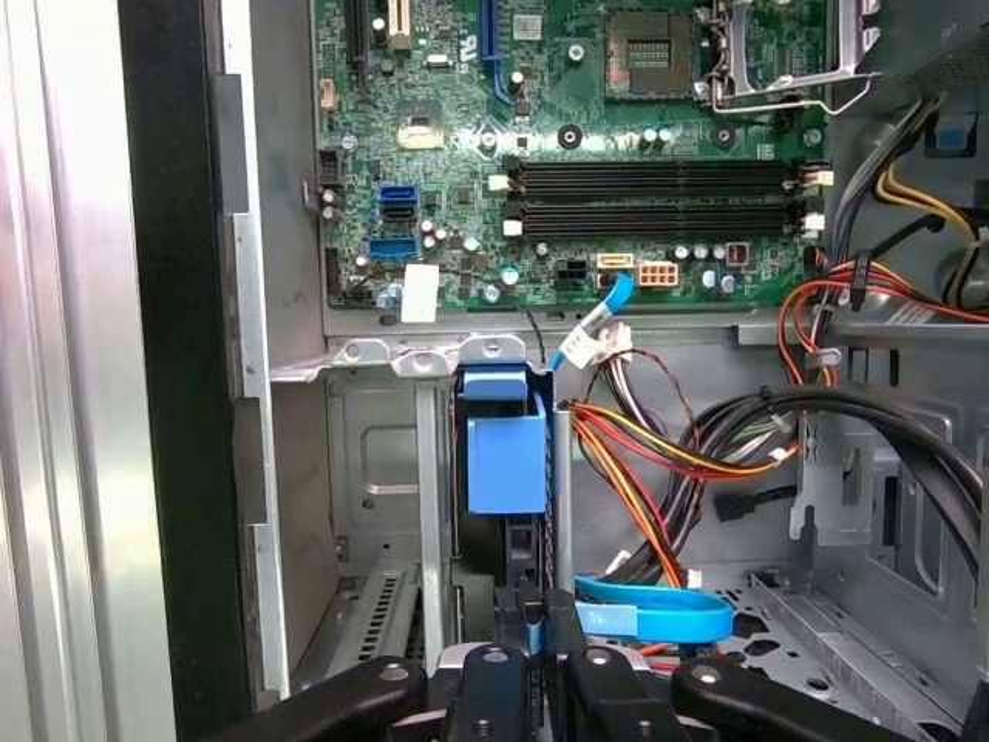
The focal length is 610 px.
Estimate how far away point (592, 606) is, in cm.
16.1
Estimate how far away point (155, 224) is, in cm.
14.0
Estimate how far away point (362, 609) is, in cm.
27.0
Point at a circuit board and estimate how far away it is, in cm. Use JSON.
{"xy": [572, 101], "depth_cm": 29.1}
